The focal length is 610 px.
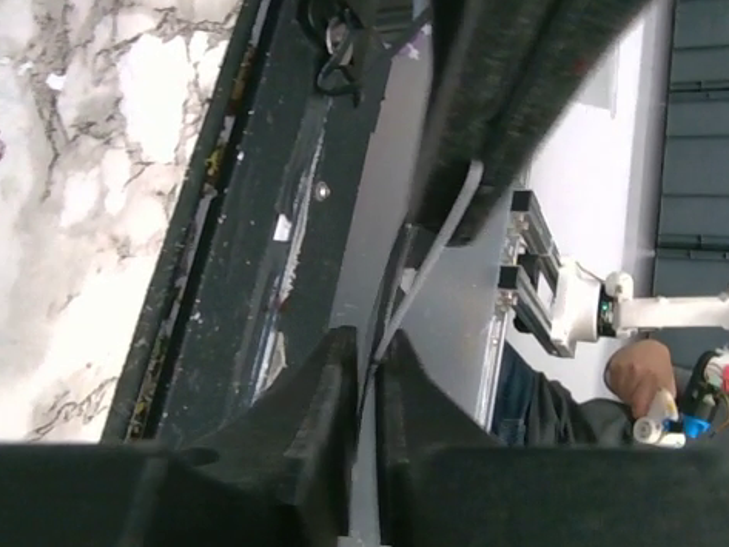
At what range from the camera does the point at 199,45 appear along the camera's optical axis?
0.965 ft

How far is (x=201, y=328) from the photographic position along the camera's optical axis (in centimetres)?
31.2

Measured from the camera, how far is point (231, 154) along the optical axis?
1.065 feet

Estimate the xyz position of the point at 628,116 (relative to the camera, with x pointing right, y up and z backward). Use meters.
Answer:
(1.073, 0.640, -2.393)

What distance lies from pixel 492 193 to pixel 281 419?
4.8cm

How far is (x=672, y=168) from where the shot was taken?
2247 millimetres

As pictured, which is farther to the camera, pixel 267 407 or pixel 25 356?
pixel 25 356

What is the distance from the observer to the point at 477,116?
0.288 ft

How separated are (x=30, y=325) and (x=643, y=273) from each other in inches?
88.95

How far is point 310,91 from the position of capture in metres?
0.379

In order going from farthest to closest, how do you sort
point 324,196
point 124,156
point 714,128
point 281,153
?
1. point 714,128
2. point 324,196
3. point 281,153
4. point 124,156

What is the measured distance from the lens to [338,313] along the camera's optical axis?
0.424 meters

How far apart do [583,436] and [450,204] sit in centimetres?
108.9

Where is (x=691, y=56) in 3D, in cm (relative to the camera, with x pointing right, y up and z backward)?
(130.7, 87.0, -232.7)

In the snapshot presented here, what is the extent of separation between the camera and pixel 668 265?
2.139m

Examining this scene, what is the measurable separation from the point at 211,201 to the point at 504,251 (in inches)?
21.89

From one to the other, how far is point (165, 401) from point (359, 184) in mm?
212

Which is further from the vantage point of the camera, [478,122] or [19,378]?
[19,378]

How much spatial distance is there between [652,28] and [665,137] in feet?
1.680

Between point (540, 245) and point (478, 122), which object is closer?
point (478, 122)

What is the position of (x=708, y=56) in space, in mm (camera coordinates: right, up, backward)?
(1358, 859, -2293)

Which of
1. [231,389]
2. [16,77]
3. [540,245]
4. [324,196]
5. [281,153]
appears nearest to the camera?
[16,77]

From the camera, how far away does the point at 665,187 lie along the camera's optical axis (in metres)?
2.244
